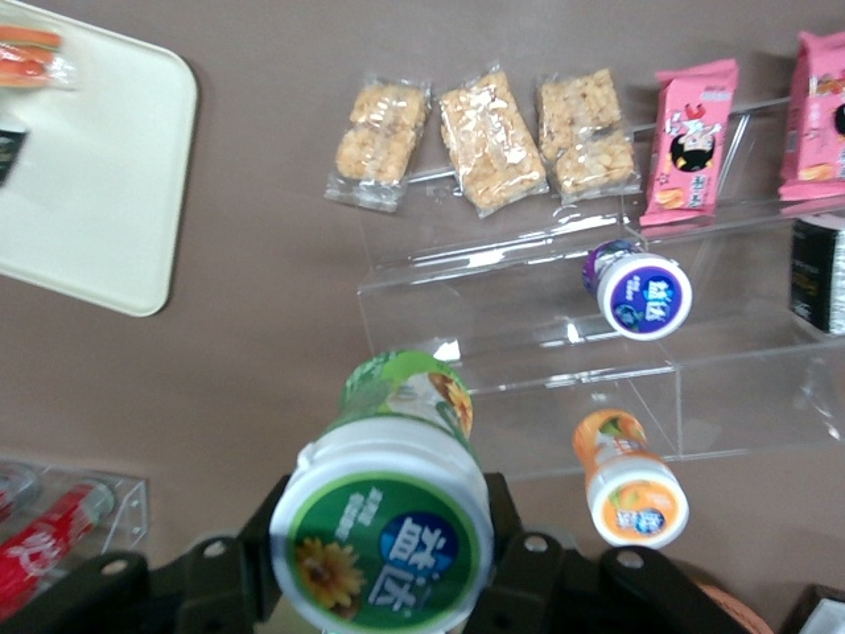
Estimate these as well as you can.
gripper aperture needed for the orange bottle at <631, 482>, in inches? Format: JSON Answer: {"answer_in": 2.0}
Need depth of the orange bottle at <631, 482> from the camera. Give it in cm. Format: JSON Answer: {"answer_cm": 29.3}
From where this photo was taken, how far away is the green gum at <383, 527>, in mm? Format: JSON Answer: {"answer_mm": 118}
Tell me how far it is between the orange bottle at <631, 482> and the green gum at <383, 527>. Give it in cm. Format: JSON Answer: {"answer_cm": 22.1}
